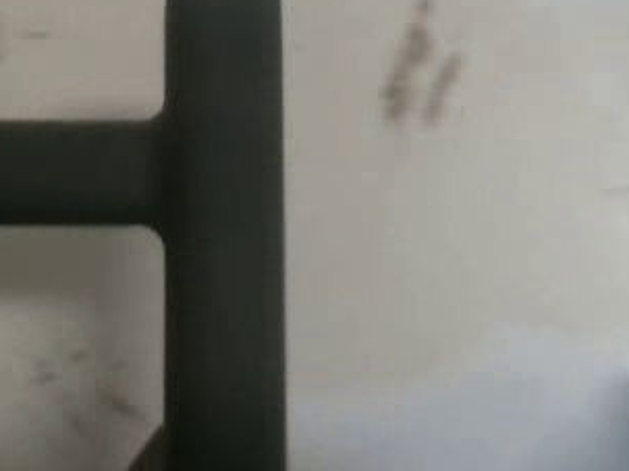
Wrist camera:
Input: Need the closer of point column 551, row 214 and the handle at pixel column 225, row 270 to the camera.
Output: the handle at pixel column 225, row 270
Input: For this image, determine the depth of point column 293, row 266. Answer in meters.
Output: about 0.22 m
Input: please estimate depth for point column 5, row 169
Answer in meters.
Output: about 0.15 m
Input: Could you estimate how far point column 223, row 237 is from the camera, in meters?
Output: about 0.14 m
